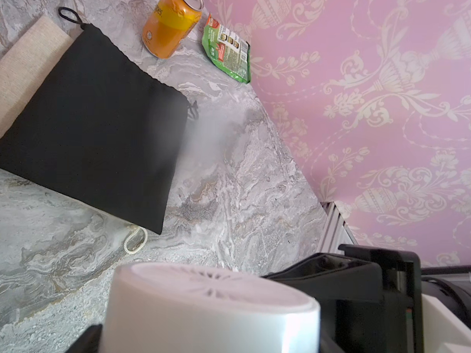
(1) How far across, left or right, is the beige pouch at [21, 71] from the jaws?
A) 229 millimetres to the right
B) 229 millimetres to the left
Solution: B) 229 millimetres to the left
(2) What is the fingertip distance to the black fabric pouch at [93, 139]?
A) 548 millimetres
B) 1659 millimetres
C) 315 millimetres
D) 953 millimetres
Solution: C) 315 millimetres
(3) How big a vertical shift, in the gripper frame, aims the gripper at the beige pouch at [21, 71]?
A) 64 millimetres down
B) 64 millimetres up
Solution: B) 64 millimetres up
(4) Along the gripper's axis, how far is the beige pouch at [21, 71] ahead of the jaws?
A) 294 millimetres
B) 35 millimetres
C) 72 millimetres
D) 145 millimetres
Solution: A) 294 millimetres
